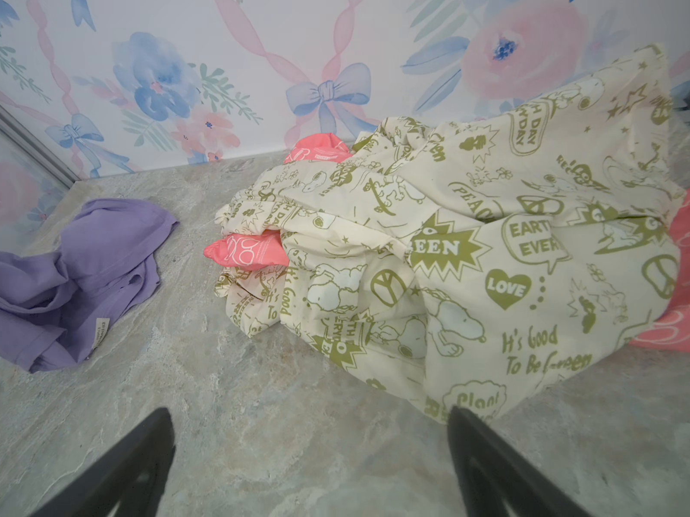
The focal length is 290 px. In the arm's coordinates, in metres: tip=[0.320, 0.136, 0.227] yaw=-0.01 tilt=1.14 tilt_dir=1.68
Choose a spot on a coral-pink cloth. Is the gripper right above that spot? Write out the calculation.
Coral-pink cloth: pixel (320, 146)
Spot straight below the gripper: (371, 467)
Error right in the image ≈ -0.017 m
Error up in the image ≈ 0.355 m
Image right, in the arm's axes = (cos(yaw), sin(yaw)) = (cos(-0.01), sin(-0.01)) = (1.000, -0.010)
Image up, in the arm's axes = (-sin(yaw), cos(yaw)) = (0.010, 1.000)
Move = error right × image right + error up × image up = -0.017 × (1.000, -0.010) + 0.355 × (0.010, 1.000) = (-0.013, 0.355) m
Target = tip + move = (0.320, 0.136) + (-0.013, 0.355) = (0.307, 0.491) m
Length of the move = √((-0.013)² + 0.355²) = 0.355 m
Lined up (within 0.02 m)? 0.355 ≥ 0.02, so no
